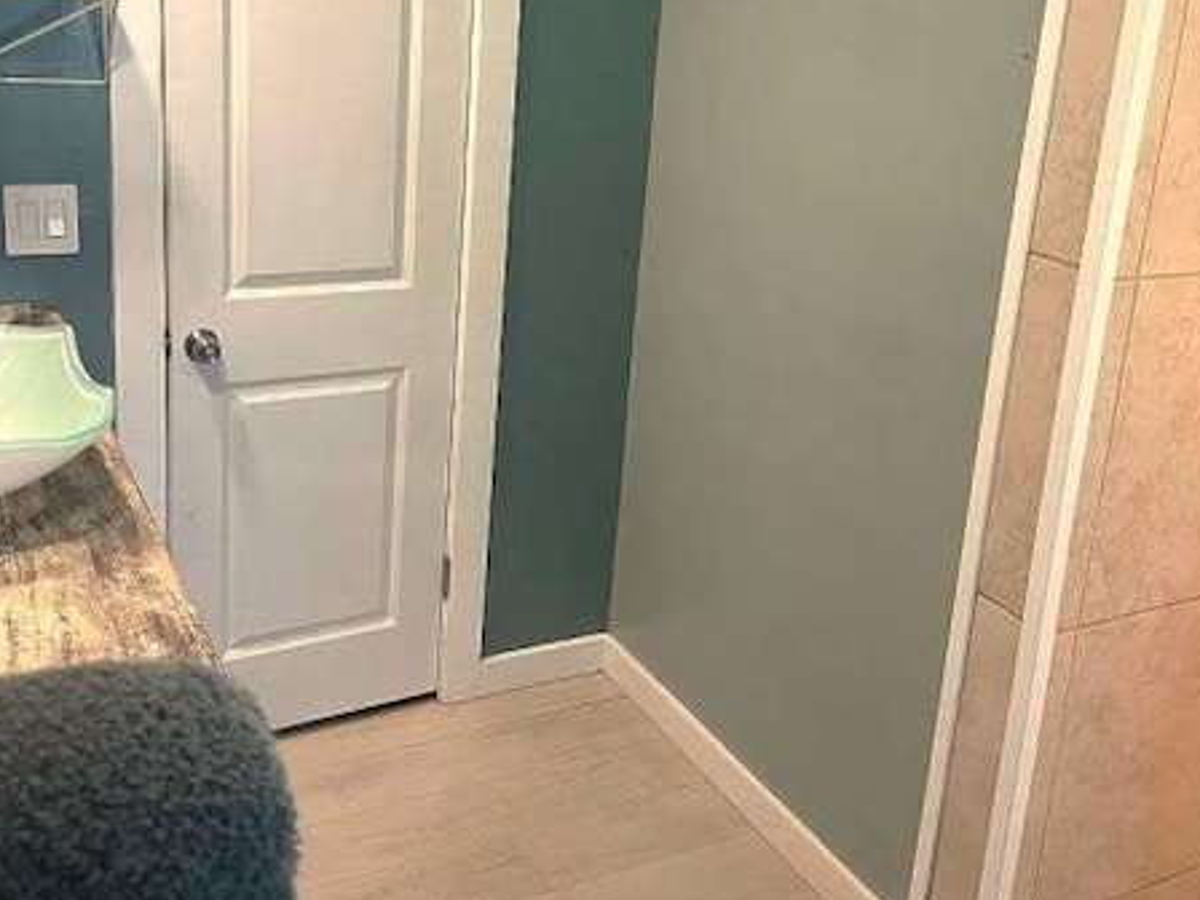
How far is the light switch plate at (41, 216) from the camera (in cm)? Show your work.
Endpoints: (3, 220), (79, 220)
Actual span ≈ 13.3 cm
Span in pixels = 79 - 3 = 76 px
Focal length ≈ 1290 px
Distance from the camera = focal length * actual span / span in pixels = 1290 * 13.3 / 76 = 225.8 cm
